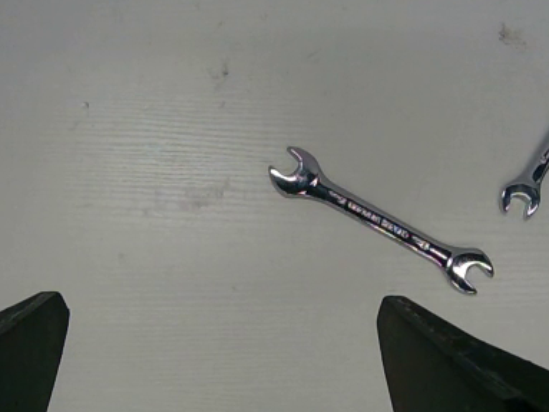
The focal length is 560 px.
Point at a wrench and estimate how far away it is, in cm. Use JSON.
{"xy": [306, 183], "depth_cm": 36.5}
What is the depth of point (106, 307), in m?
0.36
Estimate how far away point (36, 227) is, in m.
0.37
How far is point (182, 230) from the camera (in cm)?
36.6
